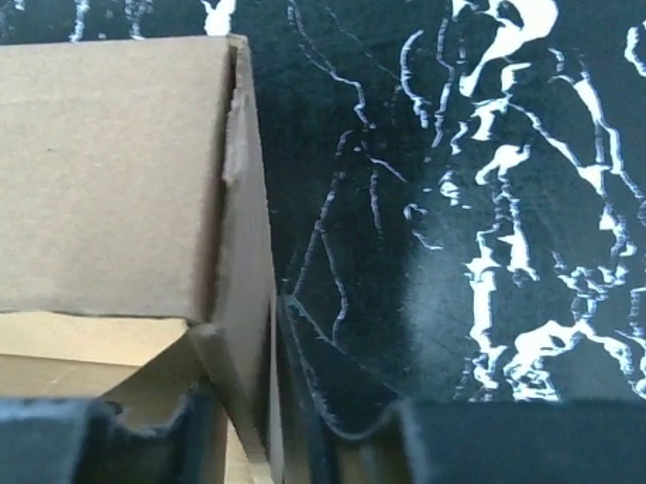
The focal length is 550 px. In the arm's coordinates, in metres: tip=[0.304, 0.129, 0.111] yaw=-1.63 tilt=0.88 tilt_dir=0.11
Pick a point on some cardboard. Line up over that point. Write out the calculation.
Cardboard: at (35, 219)
Spot straight below the gripper: (300, 278)
Offset right in the picture ≈ -0.019 m
Offset up in the picture ≈ 0.022 m
Picture right, in the arm's axes = (cos(yaw), sin(yaw)) = (cos(-1.63), sin(-1.63)) = (-0.059, -0.998)
Picture up, in the arm's axes = (-sin(yaw), cos(yaw)) = (0.998, -0.059)
Move = offset right × picture right + offset up × picture up = -0.019 × (-0.059, -0.998) + 0.022 × (0.998, -0.059) = (0.023, 0.018) m
New position = tip + move = (0.304, 0.129) + (0.023, 0.018) = (0.327, 0.147) m
Distance to move = √(0.023² + 0.018²) = 0.029 m
Lined up before the move (within 0.02 m)? 0.029 ≥ 0.02, so no
